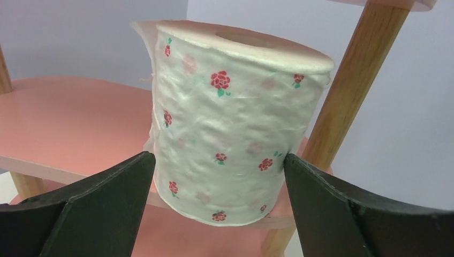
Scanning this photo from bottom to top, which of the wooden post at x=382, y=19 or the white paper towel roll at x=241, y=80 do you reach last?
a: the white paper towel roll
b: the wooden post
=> b
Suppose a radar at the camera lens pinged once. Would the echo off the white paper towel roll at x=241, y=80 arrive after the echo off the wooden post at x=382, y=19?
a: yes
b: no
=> b
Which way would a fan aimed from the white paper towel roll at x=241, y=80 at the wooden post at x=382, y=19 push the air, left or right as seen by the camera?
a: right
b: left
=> a
